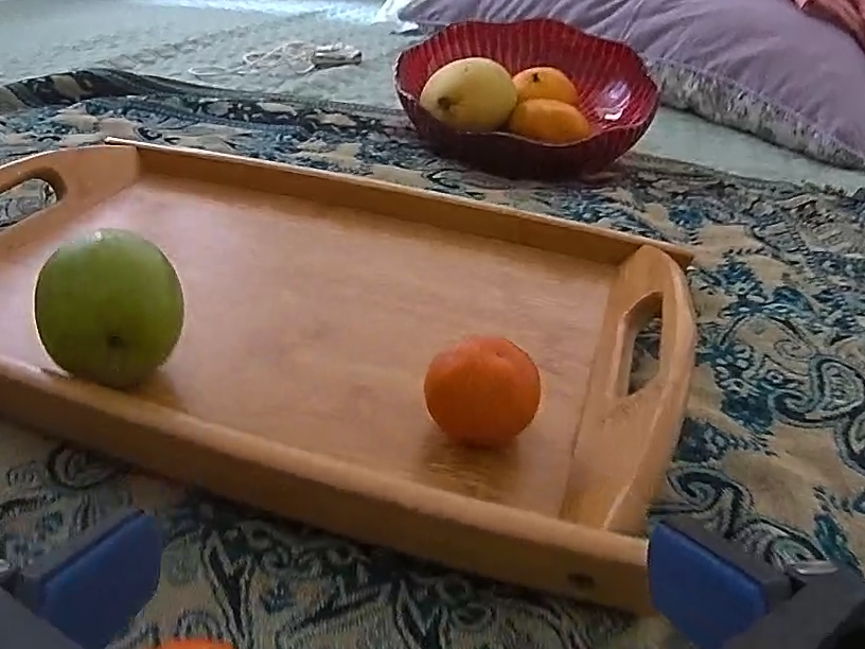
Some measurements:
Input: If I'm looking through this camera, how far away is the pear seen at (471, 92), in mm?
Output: 589 mm
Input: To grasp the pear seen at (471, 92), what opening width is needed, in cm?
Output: 6.9 cm
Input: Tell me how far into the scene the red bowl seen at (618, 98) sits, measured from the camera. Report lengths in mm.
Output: 632 mm
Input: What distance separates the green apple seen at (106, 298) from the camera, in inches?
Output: 10.6 in
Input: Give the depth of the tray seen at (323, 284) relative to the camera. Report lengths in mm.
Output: 380 mm
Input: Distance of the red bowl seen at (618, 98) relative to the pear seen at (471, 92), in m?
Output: 0.136 m
